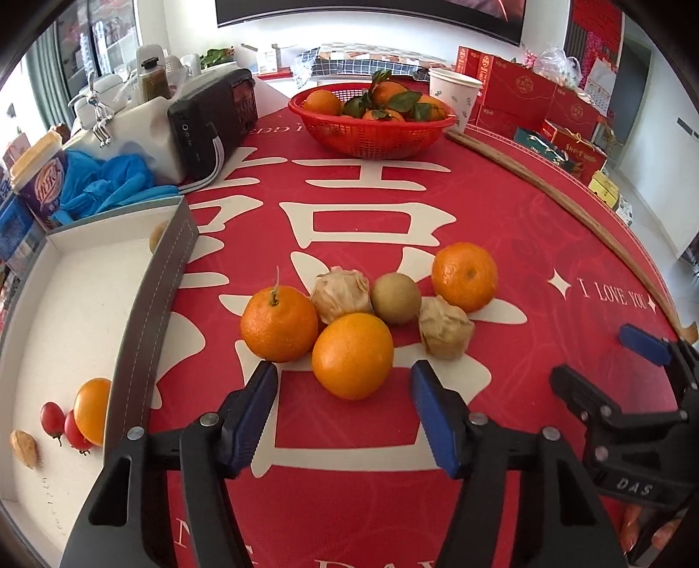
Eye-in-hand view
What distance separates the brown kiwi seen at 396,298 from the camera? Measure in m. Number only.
0.12
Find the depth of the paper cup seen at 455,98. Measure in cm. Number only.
24
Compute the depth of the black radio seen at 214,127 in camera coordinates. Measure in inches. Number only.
7
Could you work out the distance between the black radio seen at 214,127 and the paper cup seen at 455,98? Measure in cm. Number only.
27
